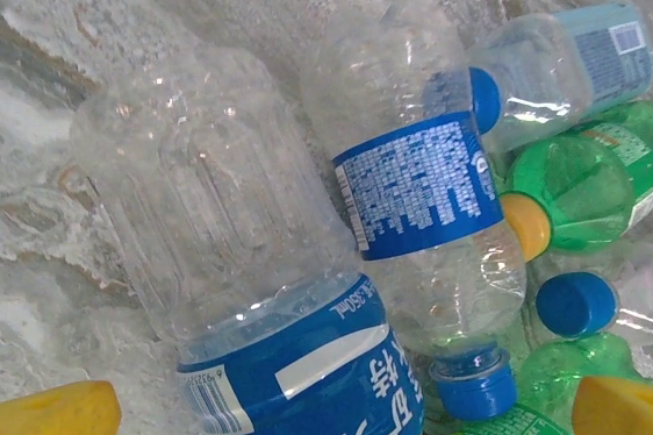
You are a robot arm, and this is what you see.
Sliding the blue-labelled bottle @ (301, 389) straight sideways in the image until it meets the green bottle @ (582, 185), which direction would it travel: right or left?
Right
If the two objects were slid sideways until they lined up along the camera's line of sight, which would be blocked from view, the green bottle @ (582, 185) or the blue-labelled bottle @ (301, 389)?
The green bottle
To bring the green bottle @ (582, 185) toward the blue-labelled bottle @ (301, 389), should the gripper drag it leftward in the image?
Yes
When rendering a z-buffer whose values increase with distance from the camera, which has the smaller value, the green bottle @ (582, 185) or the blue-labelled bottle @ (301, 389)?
The blue-labelled bottle
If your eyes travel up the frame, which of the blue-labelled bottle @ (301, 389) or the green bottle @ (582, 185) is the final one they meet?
The green bottle
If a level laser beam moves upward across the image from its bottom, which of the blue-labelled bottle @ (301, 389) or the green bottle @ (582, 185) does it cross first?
The blue-labelled bottle
